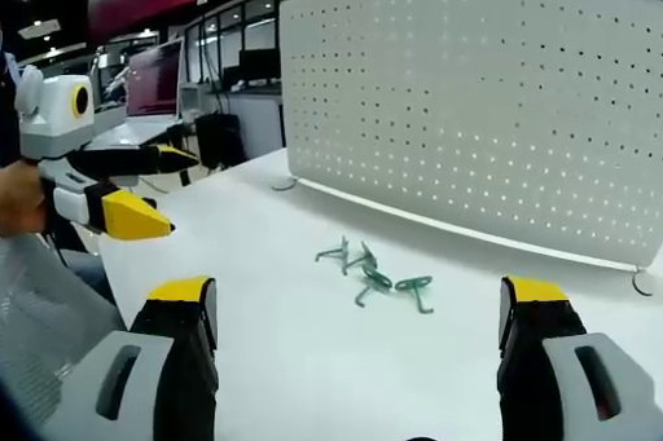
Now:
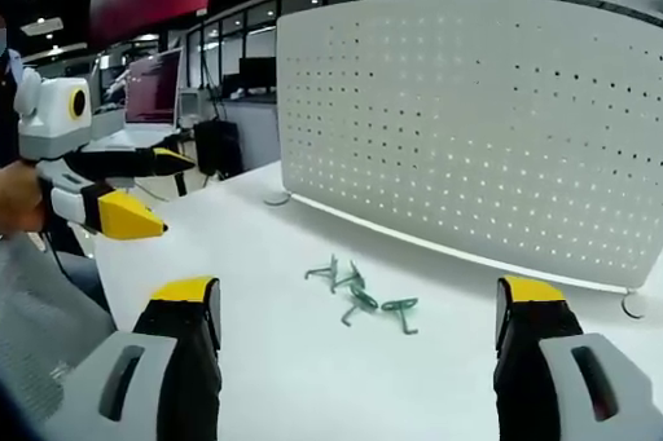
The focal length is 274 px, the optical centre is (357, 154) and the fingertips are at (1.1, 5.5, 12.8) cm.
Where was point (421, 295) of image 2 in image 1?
[434, 274]
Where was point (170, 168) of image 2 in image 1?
[174, 166]
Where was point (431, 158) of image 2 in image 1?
[440, 136]
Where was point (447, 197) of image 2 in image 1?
[457, 174]
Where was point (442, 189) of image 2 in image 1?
[451, 166]
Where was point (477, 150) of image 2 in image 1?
[485, 127]
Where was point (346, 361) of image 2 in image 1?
[360, 343]
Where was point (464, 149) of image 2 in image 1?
[472, 126]
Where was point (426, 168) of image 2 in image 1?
[435, 146]
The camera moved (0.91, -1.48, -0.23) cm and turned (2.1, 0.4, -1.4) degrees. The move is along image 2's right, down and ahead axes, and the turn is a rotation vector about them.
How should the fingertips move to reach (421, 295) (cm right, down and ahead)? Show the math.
Same point in image 1: (434, 274)
Lens distortion: too large to triangulate
Estimated depth ≈ 30.7 cm
Right of the camera ≈ 8.0 cm
Down from the camera ≈ 17.9 cm
From the fingertips = (right, down, depth) − fingertips = (8.0, 17.9, 30.7) − (1.1, 5.5, 12.8) = (6.9, 12.4, 17.9) cm
Between the fingers? no
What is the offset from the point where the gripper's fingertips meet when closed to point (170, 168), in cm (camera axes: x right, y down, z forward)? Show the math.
Same point in image 1: (174, 166)
Lens distortion: too large to triangulate
Estimated depth ≈ 24.3 cm
Right of the camera ≈ -20.1 cm
Down from the camera ≈ 1.5 cm
From the fingertips = (right, down, depth) − fingertips = (-20.1, 1.5, 24.3) − (1.1, 5.5, 12.8) = (-21.2, -4.0, 11.5) cm
Between the fingers? no
